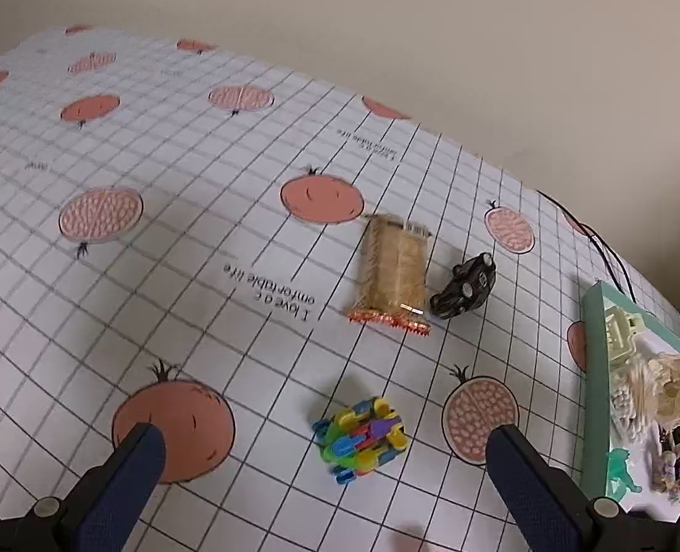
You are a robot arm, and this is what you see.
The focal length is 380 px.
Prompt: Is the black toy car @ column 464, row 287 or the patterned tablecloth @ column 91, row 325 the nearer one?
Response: In this photo, of the black toy car @ column 464, row 287 and the patterned tablecloth @ column 91, row 325, the one closer to the camera is the patterned tablecloth.

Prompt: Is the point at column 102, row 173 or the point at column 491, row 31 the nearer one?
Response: In this photo, of the point at column 102, row 173 and the point at column 491, row 31, the one closer to the camera is the point at column 102, row 173.

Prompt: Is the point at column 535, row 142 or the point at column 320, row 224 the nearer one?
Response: In this photo, of the point at column 535, row 142 and the point at column 320, row 224, the one closer to the camera is the point at column 320, row 224.

